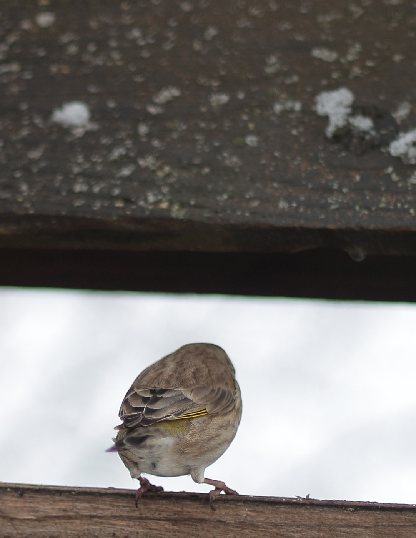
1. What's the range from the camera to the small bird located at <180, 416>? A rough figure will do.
Around 47 cm
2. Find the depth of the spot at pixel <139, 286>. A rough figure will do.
Around 40 cm
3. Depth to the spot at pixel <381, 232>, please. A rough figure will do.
Around 33 cm
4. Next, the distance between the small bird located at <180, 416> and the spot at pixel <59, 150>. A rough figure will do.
Around 19 cm
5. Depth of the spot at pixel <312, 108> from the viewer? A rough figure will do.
Around 34 cm
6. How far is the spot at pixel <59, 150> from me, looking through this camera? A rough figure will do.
Around 34 cm
